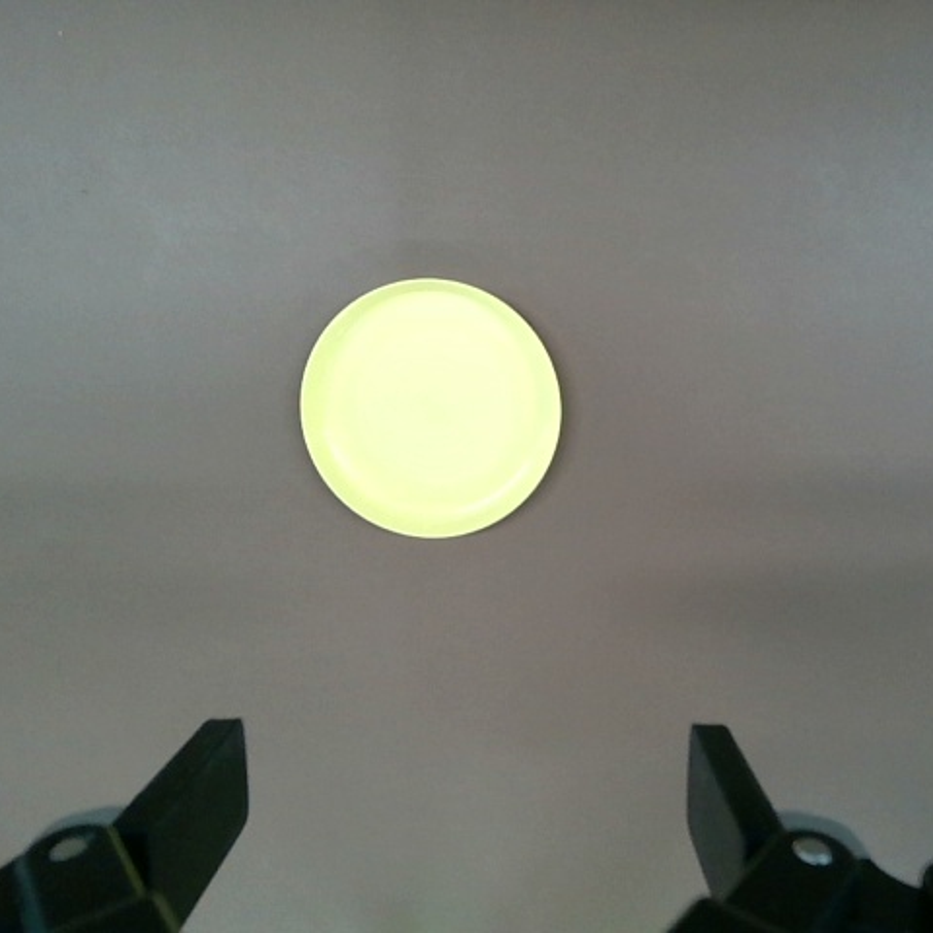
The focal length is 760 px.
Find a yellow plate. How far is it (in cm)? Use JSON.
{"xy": [428, 387], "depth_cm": 54.2}
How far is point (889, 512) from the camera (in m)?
0.554
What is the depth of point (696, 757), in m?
0.139
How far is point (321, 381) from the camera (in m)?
0.535
